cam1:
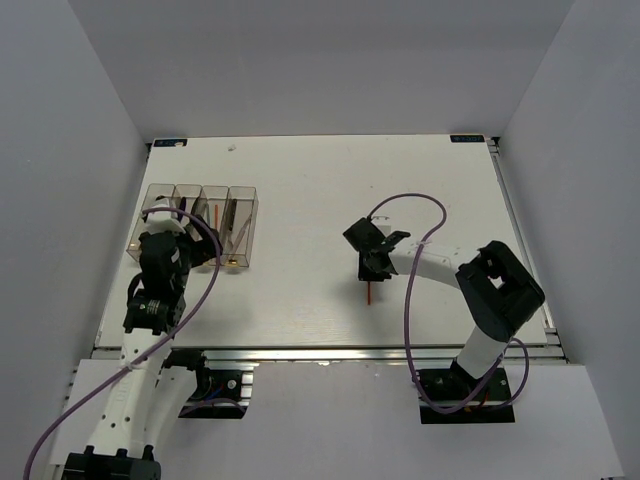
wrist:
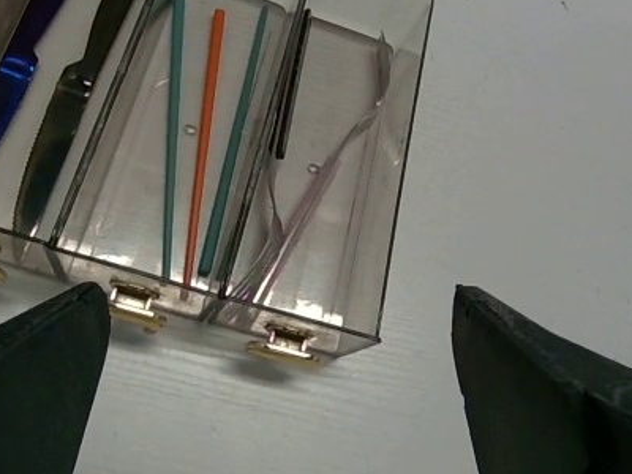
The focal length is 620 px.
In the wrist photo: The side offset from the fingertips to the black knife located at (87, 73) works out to 122 millimeters left.
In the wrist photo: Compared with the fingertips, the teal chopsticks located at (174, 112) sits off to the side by 71 millimeters left.
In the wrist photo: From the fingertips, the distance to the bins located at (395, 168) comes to 236 millimeters.
